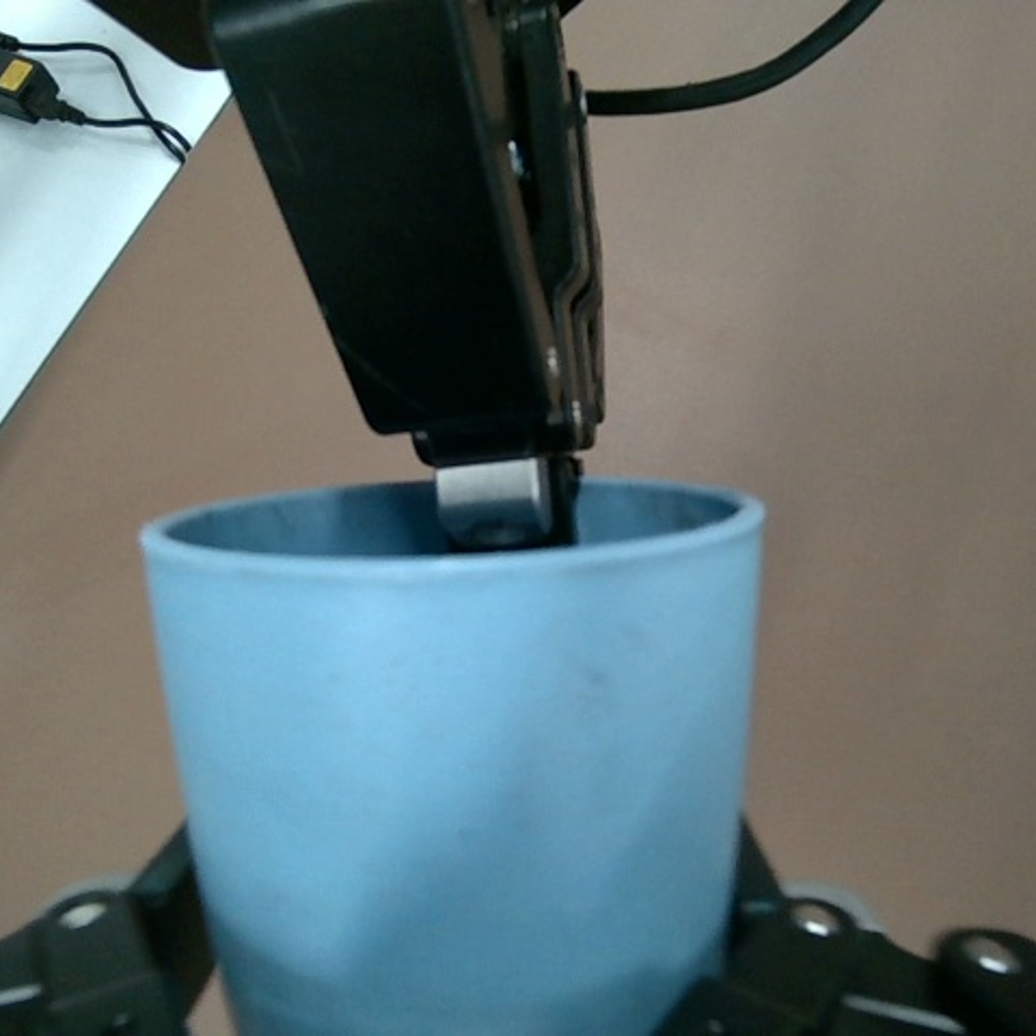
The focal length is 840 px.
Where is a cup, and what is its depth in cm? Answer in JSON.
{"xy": [465, 765], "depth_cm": 8.5}
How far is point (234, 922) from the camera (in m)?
0.100
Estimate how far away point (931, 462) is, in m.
0.588
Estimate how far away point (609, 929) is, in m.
0.094
